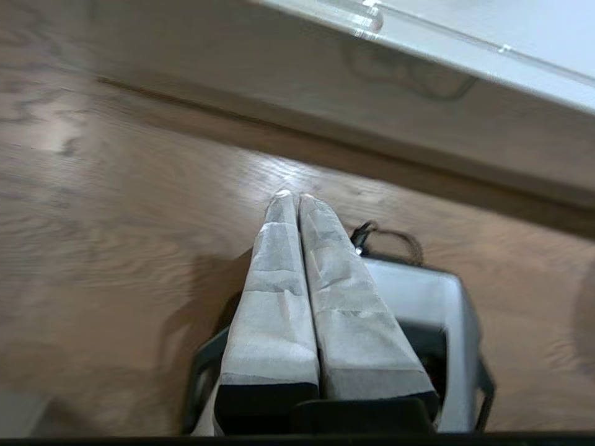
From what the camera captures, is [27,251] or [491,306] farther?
[491,306]

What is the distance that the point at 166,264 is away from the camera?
856mm

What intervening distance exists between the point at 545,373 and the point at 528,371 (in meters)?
0.06

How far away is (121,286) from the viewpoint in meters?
0.84

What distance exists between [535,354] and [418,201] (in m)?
0.56

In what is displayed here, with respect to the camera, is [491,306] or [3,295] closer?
[3,295]

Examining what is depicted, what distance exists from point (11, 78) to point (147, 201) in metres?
0.34

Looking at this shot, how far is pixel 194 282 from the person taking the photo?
2.878 ft

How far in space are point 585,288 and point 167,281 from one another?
1.09 metres

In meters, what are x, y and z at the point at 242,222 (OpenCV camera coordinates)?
(-0.122, 0.000, 0.885)

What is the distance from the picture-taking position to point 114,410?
2.839 ft

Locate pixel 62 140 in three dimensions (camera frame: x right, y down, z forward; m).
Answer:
(-0.468, -0.164, 0.770)

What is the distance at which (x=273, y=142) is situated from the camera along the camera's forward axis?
0.88 meters

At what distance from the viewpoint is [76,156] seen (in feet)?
2.56

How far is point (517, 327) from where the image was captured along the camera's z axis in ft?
3.65

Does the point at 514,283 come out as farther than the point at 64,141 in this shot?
Yes

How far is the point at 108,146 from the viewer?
792 millimetres

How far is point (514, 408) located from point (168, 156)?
112.4cm

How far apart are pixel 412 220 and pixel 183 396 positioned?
671 mm

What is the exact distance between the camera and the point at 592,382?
3.985 feet

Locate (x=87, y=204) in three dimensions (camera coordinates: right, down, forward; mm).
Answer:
(-432, -39, 797)
